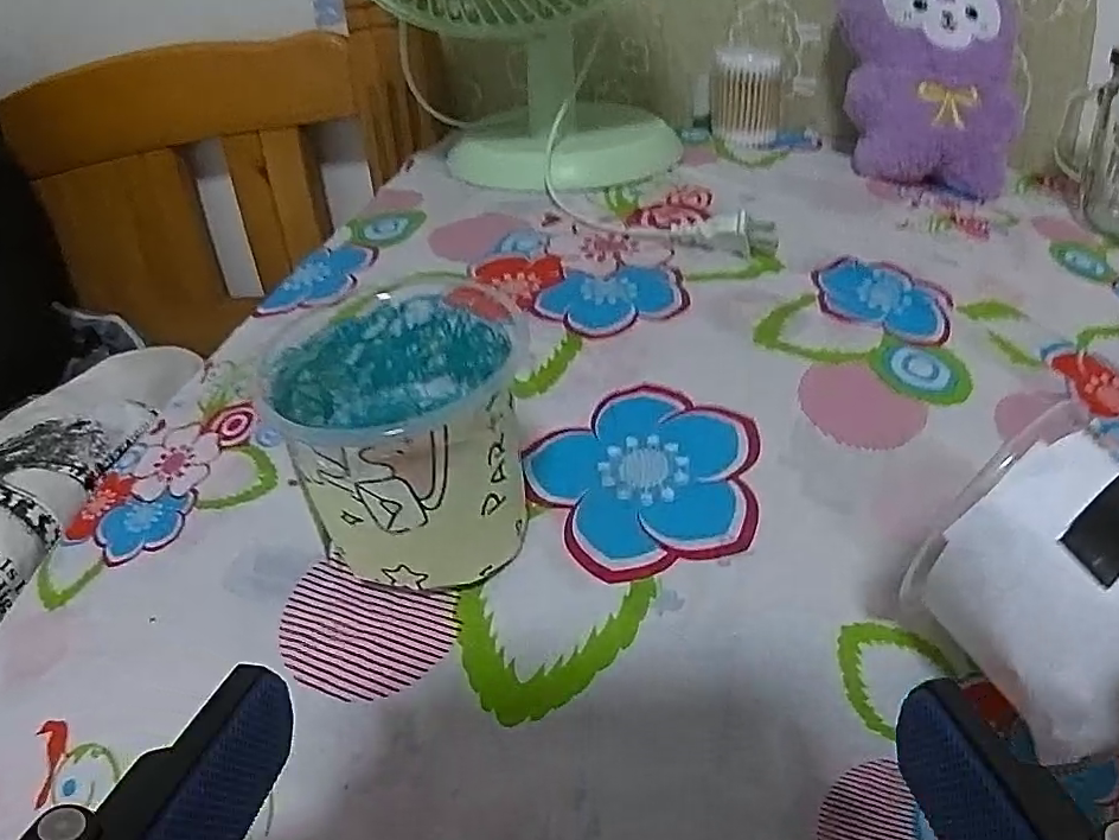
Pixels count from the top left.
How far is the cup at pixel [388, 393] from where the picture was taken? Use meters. 0.228 m.
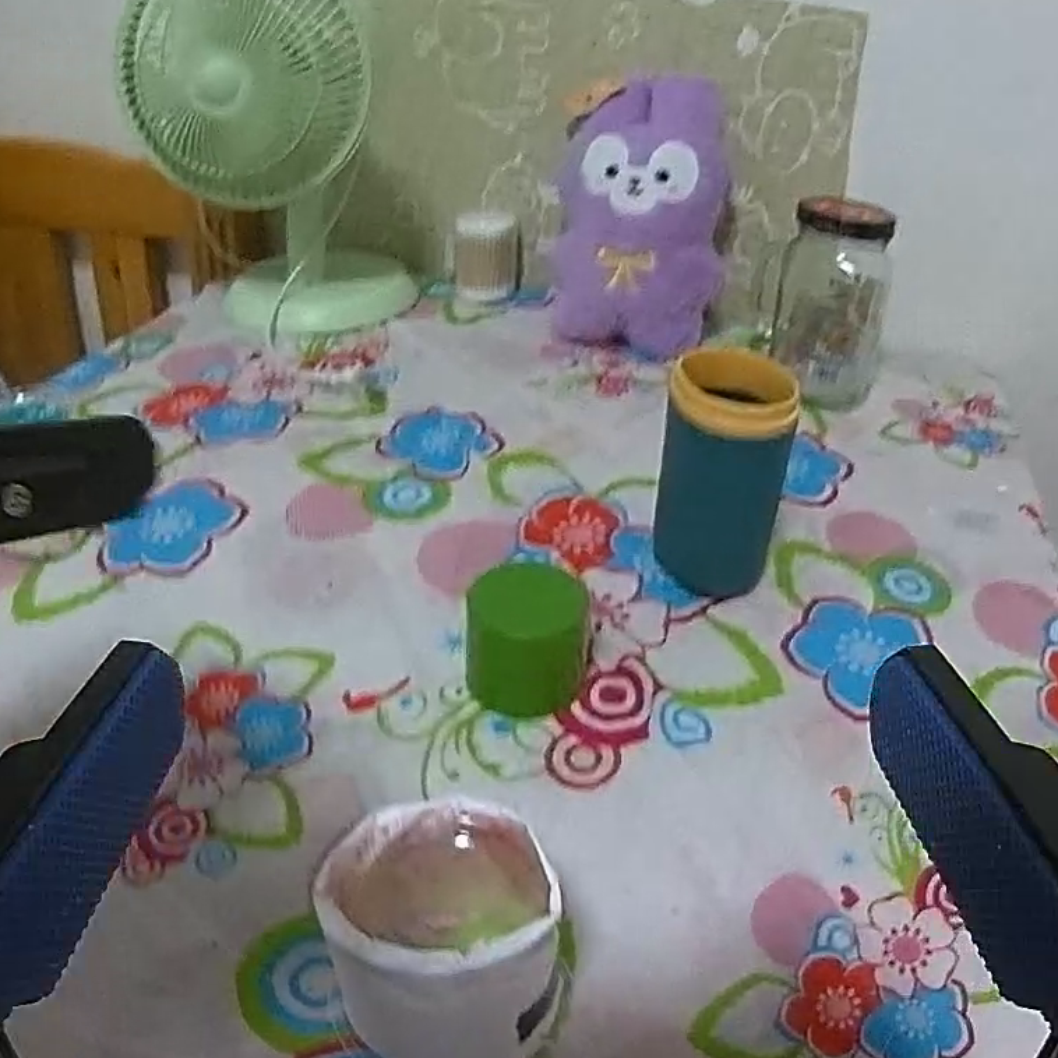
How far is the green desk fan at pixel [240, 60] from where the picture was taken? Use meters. 0.553 m.
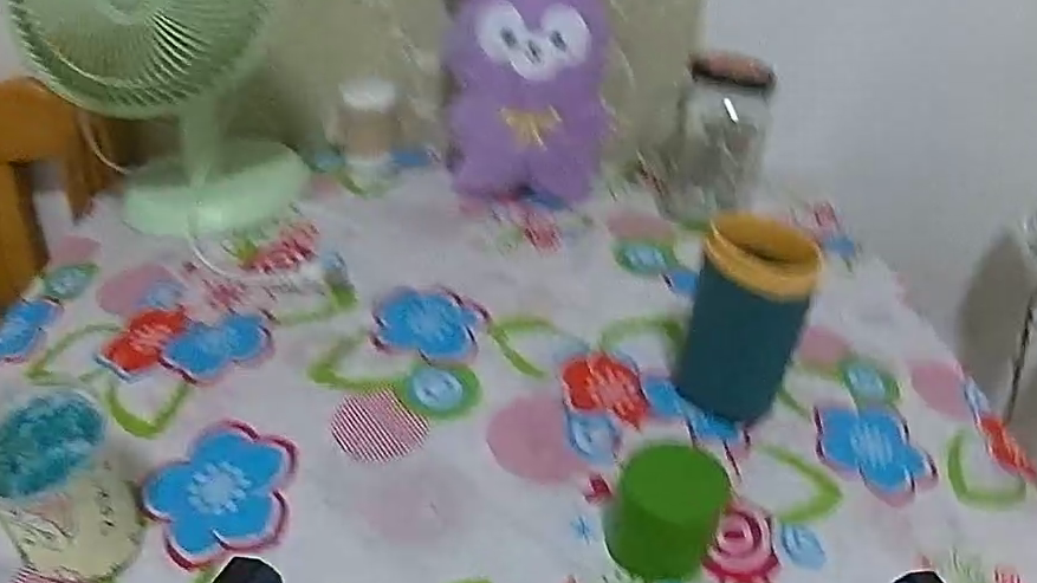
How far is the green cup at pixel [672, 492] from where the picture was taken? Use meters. 0.313 m.
